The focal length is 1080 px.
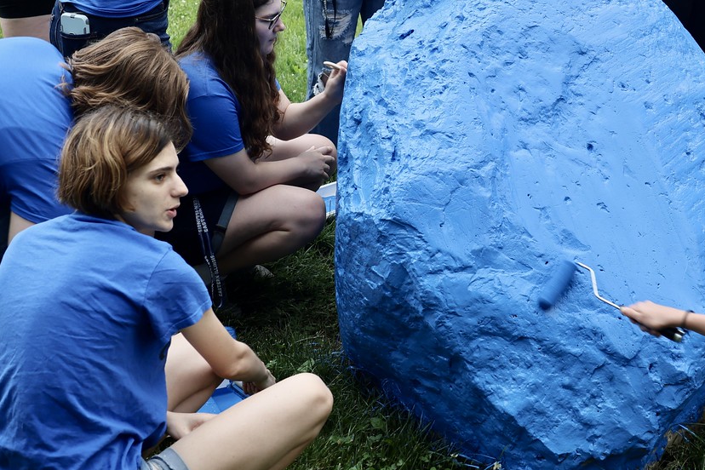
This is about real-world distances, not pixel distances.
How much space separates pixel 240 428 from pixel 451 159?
2.96 ft

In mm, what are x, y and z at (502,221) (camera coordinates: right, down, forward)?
(409, -35, 2925)

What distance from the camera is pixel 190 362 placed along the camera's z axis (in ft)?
10.5

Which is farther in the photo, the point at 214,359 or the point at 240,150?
the point at 240,150

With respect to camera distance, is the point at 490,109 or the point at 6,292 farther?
the point at 490,109

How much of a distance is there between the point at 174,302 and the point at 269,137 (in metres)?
1.38

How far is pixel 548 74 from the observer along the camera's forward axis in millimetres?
3229

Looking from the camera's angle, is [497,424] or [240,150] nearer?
[497,424]

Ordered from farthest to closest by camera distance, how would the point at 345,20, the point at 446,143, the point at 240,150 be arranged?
the point at 345,20 > the point at 240,150 > the point at 446,143

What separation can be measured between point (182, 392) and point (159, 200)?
2.59ft

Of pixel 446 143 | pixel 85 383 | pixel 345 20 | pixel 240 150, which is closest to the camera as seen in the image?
pixel 85 383

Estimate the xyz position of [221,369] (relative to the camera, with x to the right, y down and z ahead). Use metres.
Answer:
(-0.31, 0.33, 2.82)

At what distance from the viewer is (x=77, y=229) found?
8.41ft

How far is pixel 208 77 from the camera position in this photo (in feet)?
11.6

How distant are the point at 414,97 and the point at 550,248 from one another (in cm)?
64

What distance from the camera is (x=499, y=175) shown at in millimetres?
2987

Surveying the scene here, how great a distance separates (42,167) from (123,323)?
25.2 inches

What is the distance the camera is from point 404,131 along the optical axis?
3.13m

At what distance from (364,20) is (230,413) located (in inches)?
99.2

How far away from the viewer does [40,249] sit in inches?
100

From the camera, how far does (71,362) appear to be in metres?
2.49

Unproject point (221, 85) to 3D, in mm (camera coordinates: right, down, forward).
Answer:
(-412, -484, 3539)

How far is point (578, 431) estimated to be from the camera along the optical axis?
9.17 ft
